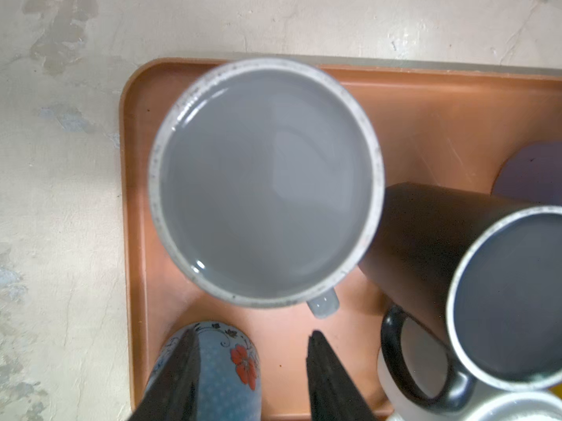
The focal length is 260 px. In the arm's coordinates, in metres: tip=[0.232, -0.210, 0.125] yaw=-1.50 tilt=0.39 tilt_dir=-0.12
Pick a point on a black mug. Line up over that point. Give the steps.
Black mug: at (500, 272)
Where the gripper would land: (248, 254)
Error right in the image ≈ 0.107 m
Error up in the image ≈ 0.018 m (measured in the arm's xy plane; from this camera angle, the point appears below the landing spot)
Image right, in the arm's axes = (cos(yaw), sin(yaw)) = (cos(-1.50), sin(-1.50)) = (0.071, -0.997)
Image up, in the arm's axes = (-sin(yaw), cos(yaw)) = (0.997, 0.071)
Move = error right × image right + error up × image up = 0.107 × (0.071, -0.997) + 0.018 × (0.997, 0.071) = (0.026, -0.105) m
New position = tip + move = (0.232, -0.210) + (0.026, -0.105) = (0.258, -0.315) m
Length of the move = √(0.026² + (-0.105)²) = 0.108 m
Lined up before moving (within 0.02 m)? 0.108 ≥ 0.02, so no
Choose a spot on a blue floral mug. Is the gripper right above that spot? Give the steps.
Blue floral mug: at (228, 418)
Where the gripper would land: (248, 254)
Error right in the image ≈ -0.014 m
Error up in the image ≈ -0.067 m
Image right, in the arm's axes = (cos(yaw), sin(yaw)) = (cos(-1.50), sin(-1.50)) = (0.071, -0.997)
Image up, in the arm's axes = (-sin(yaw), cos(yaw)) = (0.997, 0.071)
Move = error right × image right + error up × image up = -0.014 × (0.071, -0.997) + (-0.067) × (0.997, 0.071) = (-0.068, 0.009) m
New position = tip + move = (0.232, -0.210) + (-0.068, 0.009) = (0.164, -0.201) m
Length of the move = √((-0.068)² + 0.009²) = 0.069 m
Lined up (within 0.02 m)? 0.069 ≥ 0.02, so no
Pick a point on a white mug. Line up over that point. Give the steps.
White mug: at (500, 414)
Where the gripper would land: (248, 254)
Error right in the image ≈ 0.131 m
Error up in the image ≈ -0.061 m
Image right, in the arm's axes = (cos(yaw), sin(yaw)) = (cos(-1.50), sin(-1.50)) = (0.071, -0.997)
Image up, in the arm's axes = (-sin(yaw), cos(yaw)) = (0.997, 0.071)
Move = error right × image right + error up × image up = 0.131 × (0.071, -0.997) + (-0.061) × (0.997, 0.071) = (-0.052, -0.135) m
New position = tip + move = (0.232, -0.210) + (-0.052, -0.135) = (0.180, -0.345) m
Length of the move = √((-0.052)² + (-0.135)²) = 0.145 m
Lined up before moving (within 0.02 m)? 0.145 ≥ 0.02, so no
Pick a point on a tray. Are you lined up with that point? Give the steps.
Tray: at (453, 121)
Where the gripper would land: (248, 254)
Error right in the image ≈ 0.157 m
Error up in the image ≈ 0.094 m
Image right, in the arm's axes = (cos(yaw), sin(yaw)) = (cos(-1.50), sin(-1.50)) = (0.071, -0.997)
Image up, in the arm's axes = (-sin(yaw), cos(yaw)) = (0.997, 0.071)
Move = error right × image right + error up × image up = 0.157 × (0.071, -0.997) + 0.094 × (0.997, 0.071) = (0.105, -0.150) m
New position = tip + move = (0.232, -0.210) + (0.105, -0.150) = (0.337, -0.360) m
Length of the move = √(0.105² + (-0.150)²) = 0.183 m
Lined up (within 0.02 m)? 0.183 ≥ 0.02, so no
